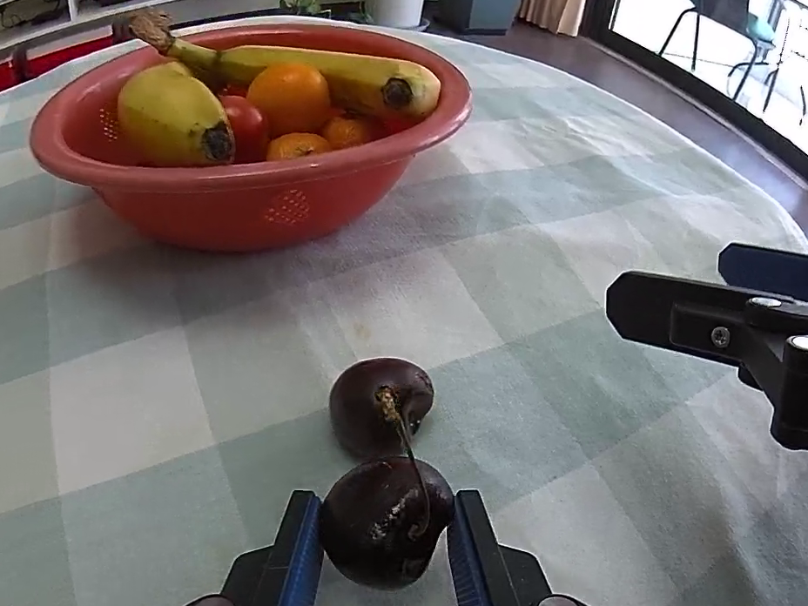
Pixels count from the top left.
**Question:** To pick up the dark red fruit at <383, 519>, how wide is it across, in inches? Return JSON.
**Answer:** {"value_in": 1.0}

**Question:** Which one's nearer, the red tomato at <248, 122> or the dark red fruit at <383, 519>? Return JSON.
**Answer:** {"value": "dark red fruit"}

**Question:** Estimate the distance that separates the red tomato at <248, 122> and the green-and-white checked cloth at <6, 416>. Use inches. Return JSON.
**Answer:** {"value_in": 5.7}

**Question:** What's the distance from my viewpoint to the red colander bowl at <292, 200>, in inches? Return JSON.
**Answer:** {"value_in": 7.0}

